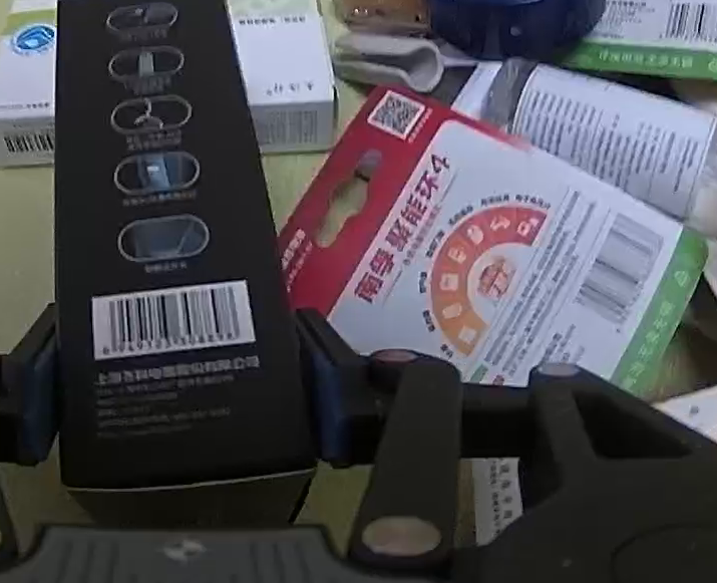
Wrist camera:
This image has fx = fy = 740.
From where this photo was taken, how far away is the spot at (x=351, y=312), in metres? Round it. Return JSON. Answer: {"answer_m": 0.21}
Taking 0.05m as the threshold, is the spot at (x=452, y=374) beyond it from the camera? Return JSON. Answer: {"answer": true}
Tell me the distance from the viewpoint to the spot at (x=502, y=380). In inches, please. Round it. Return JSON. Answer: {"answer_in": 8}
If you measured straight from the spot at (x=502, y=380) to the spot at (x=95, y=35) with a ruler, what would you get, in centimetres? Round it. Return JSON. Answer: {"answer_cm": 14}
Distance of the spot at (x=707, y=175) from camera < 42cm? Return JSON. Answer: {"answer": true}
